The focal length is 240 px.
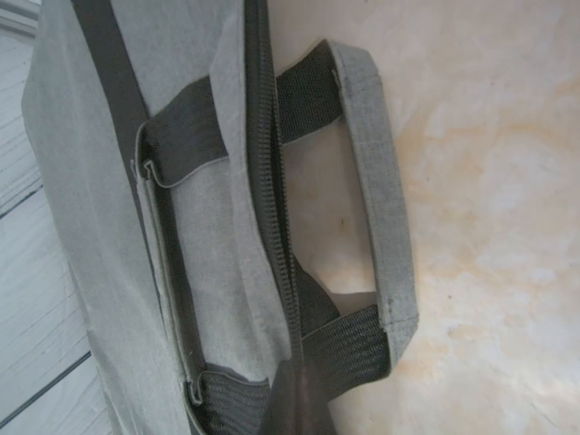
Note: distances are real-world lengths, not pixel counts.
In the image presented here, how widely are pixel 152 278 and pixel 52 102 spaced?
0.568 ft

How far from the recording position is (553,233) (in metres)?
0.09

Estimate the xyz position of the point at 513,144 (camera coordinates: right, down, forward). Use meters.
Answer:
(0.080, -0.025, 0.090)

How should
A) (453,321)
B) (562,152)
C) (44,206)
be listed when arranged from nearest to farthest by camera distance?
(562,152)
(453,321)
(44,206)

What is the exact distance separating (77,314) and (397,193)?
15.98 inches

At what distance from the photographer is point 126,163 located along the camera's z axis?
5.71 inches

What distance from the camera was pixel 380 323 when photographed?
11.3 cm

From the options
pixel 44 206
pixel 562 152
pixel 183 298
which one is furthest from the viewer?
pixel 44 206

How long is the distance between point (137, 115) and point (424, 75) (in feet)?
0.46

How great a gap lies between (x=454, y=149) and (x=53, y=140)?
0.31m

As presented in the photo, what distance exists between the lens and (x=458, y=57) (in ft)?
0.30

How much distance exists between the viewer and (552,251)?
8.9cm

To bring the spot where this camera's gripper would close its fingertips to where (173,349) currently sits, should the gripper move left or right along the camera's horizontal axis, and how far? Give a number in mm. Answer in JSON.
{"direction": "left", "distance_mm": 63}

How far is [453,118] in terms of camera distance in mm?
97

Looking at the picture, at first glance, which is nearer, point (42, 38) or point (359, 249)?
point (359, 249)

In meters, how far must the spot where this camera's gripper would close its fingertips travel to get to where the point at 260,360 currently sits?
0.02

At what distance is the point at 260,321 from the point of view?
0.10m

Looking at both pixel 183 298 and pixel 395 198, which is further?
pixel 183 298

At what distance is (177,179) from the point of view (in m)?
0.12

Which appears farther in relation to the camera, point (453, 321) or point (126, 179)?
point (126, 179)

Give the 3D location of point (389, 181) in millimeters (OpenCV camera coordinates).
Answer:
(43, -14, 107)

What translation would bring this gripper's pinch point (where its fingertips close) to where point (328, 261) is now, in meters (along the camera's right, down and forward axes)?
(0.024, -0.028, 0.043)

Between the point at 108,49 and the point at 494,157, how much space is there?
0.650ft

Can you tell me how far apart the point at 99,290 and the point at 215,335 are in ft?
0.65

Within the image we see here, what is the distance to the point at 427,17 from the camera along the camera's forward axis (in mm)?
96

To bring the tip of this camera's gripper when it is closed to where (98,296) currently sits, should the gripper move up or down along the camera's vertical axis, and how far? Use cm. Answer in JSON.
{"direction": "down", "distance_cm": 2.7}

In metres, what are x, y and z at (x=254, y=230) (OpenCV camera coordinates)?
(-0.014, 0.005, 0.093)
